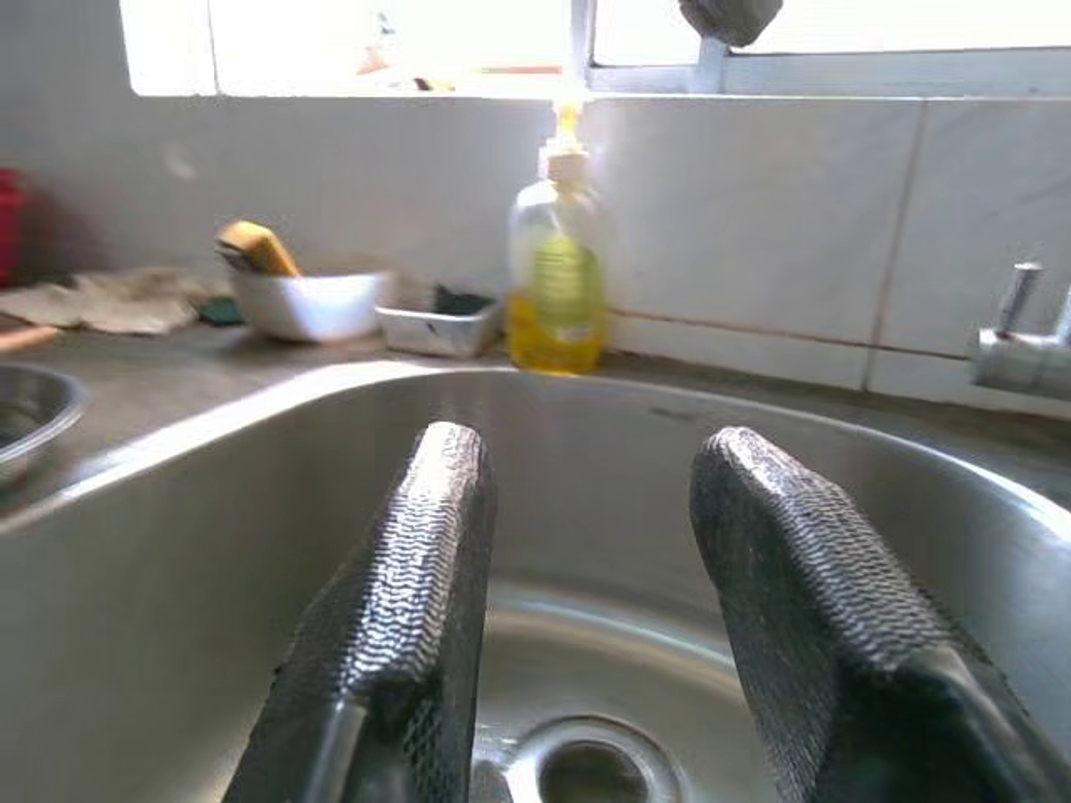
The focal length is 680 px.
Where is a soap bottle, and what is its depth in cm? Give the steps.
Position in the image: (559, 226)
Edges: (556, 372), (561, 99)
Size in pixels = √((561 - 556)² + (372 - 99)²) = 273 px
True size ≈ 18.7 cm
Depth = focal length · true size / size in pixels = 680 · 18.7 / 273 = 46.6 cm
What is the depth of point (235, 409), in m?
0.41
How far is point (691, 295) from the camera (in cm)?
50.7
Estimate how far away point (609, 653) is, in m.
0.50
